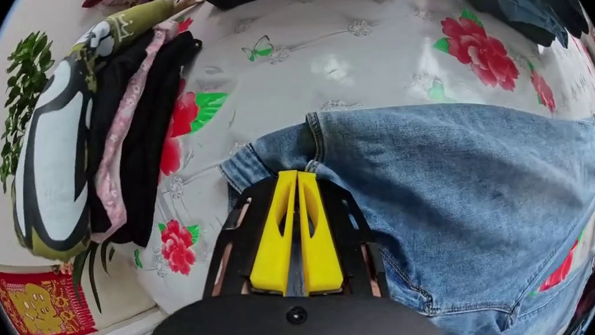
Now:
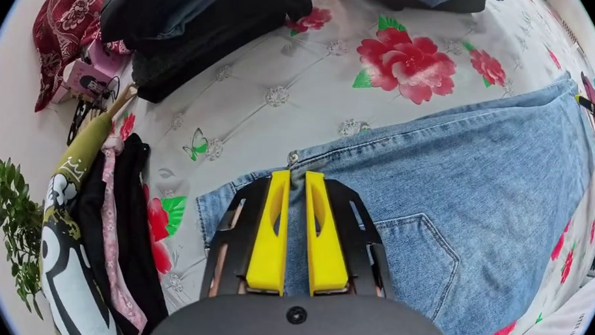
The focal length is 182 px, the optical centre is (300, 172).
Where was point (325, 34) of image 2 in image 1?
[414, 0]
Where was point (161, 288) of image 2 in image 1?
[156, 192]
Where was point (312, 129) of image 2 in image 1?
[389, 64]
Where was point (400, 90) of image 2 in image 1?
[472, 67]
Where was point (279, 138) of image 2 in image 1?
[354, 61]
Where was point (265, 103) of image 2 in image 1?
[346, 30]
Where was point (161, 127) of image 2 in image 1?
[222, 30]
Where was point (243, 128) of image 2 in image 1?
[317, 43]
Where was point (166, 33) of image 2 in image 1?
out of view
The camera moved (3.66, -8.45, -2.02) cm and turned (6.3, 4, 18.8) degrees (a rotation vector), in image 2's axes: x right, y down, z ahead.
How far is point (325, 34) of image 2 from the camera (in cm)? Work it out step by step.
Match in image 1: (414, 0)
Lens distortion: too large to triangulate
Depth by eye: about 25.3 cm
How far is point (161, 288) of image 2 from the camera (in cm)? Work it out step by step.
Match in image 1: (156, 192)
Lens distortion: too large to triangulate
Depth by eye: about 24.6 cm
